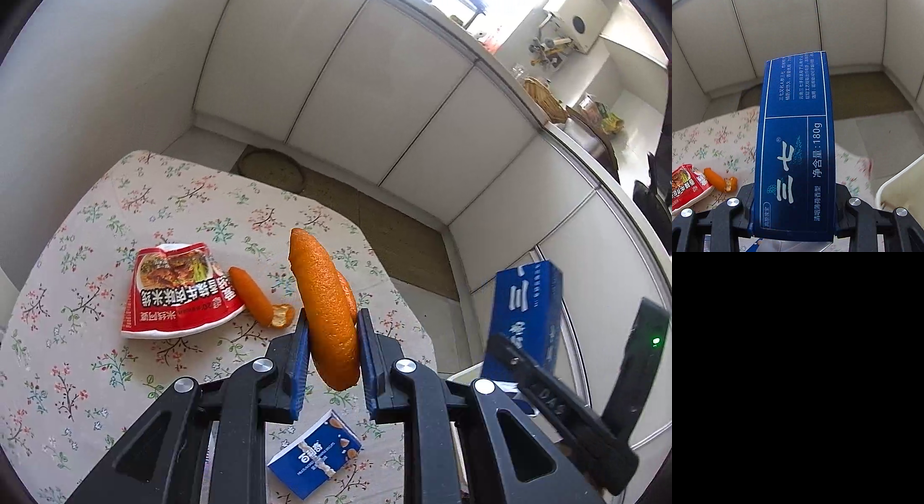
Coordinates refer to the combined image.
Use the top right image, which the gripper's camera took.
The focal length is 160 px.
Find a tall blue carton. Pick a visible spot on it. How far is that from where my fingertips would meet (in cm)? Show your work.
Where the fingertips would meet: at (795, 177), depth: about 12.9 cm
Tall blue carton: at (797, 130), depth: about 8.3 cm
Forward = object depth - fingertip depth = 8.3 - 12.9 = -4.6 cm
Right of the fingertips: about 0.1 cm
Down from the fingertips: about -3.8 cm
Straight-line distance = sqrt(forward^2 + right^2 + down^2) = sqrt((-4.6)^2 + 0.1^2 + (-3.8)^2) = 6.0 cm
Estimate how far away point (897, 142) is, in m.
0.581
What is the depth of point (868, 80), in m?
0.860
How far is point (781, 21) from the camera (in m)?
0.651
